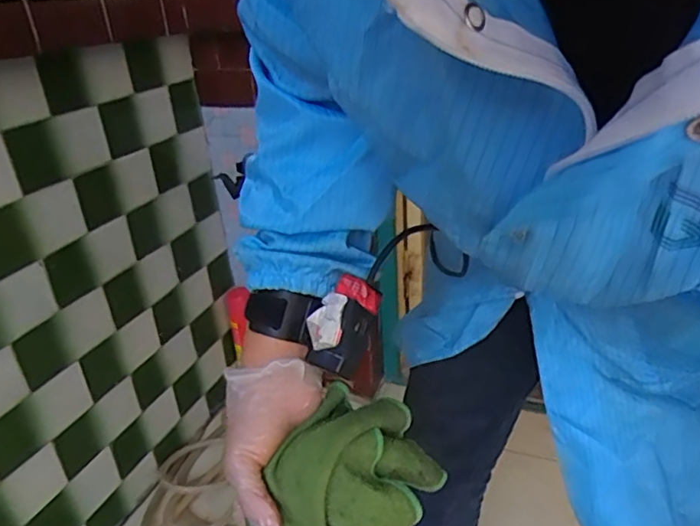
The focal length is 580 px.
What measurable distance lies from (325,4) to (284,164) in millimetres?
157

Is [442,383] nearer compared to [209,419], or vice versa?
[442,383]

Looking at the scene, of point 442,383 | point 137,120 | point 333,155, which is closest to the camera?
point 333,155

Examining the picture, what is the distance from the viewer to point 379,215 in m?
0.416

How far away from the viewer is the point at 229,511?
1.142 m

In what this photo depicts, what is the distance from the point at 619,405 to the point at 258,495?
13.33 inches

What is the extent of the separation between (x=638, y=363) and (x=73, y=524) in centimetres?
102.4

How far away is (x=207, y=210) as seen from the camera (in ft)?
4.503

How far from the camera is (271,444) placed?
0.397 meters

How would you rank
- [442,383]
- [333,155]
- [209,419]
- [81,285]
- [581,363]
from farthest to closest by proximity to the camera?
[209,419], [81,285], [442,383], [581,363], [333,155]

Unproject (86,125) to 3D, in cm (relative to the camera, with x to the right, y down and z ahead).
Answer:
(-47.5, -24.8, 103.8)

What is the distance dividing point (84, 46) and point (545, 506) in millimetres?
1188

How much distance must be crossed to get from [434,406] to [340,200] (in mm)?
331

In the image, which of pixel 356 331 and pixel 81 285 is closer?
pixel 356 331

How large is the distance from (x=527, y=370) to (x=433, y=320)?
113 millimetres

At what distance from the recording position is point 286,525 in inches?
14.87

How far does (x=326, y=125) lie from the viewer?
0.390 meters

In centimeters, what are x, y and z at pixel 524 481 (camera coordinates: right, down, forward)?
(33.0, 41.3, 107.7)

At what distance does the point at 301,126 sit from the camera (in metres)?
0.391

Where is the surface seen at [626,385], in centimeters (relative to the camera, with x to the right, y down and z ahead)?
(24.2, 10.7, 50.4)

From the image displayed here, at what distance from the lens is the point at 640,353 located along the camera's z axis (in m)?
0.482

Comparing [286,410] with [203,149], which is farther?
[203,149]

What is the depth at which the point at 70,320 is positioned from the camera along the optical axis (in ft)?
3.279
